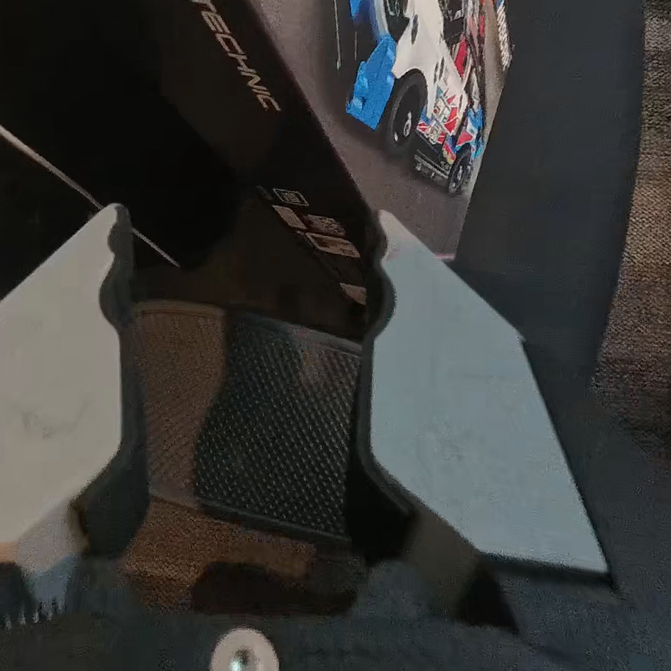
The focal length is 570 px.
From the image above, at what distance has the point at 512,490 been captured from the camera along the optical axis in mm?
76

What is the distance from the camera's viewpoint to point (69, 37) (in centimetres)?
17.5

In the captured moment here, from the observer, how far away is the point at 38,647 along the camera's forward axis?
0.168 feet

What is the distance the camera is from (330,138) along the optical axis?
0.219 metres

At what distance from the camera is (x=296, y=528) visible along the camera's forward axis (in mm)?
275

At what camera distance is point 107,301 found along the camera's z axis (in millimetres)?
95

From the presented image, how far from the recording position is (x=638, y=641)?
0.064 metres

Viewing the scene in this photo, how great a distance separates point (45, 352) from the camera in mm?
83
